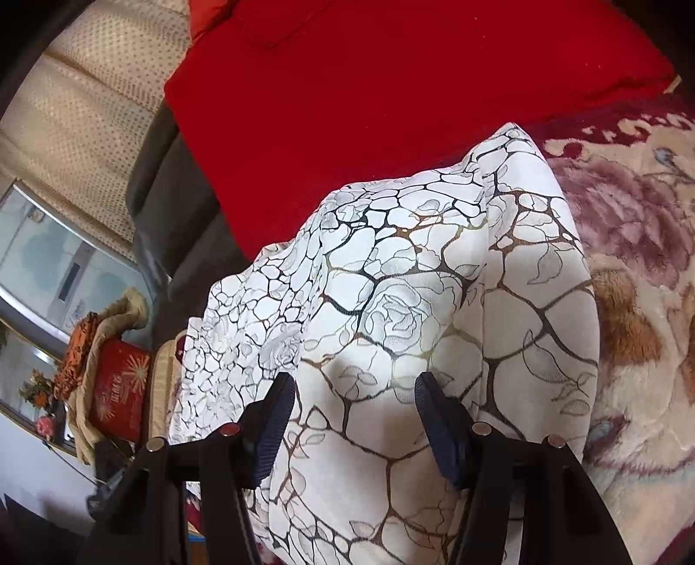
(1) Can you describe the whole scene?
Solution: A white fabric with dark, crackle-like lines and line-drawn roses lies in front of the black gripper fingers, on a thick floral blanket. A bright red cloth is spread out behind it. To the left are a beige curtain, a window and a red bag or box with a gold design.
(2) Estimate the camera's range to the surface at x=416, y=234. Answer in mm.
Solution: Roughly 156 mm.
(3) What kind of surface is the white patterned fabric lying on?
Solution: A bed with a floral blanket
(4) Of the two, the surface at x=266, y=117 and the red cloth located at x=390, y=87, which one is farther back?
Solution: The surface at x=266, y=117 is the farther one.
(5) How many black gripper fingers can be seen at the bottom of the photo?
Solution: Two
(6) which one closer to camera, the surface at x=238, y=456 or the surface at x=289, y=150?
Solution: the surface at x=238, y=456
